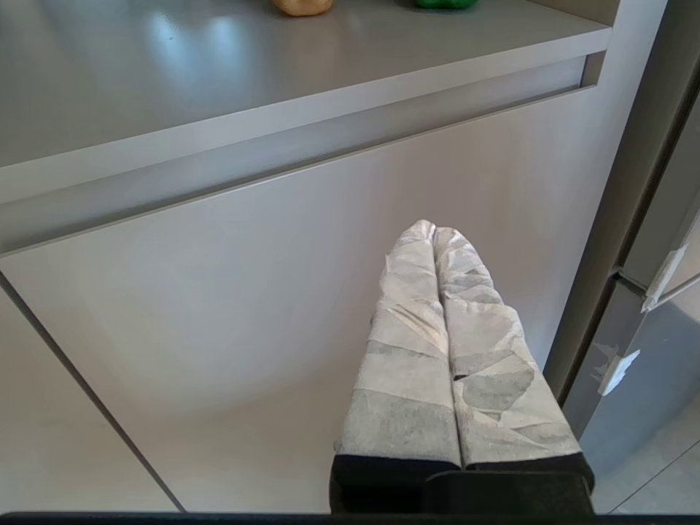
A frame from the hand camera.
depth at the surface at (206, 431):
0.424 m
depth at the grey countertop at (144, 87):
0.294 m
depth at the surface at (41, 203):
0.256 m
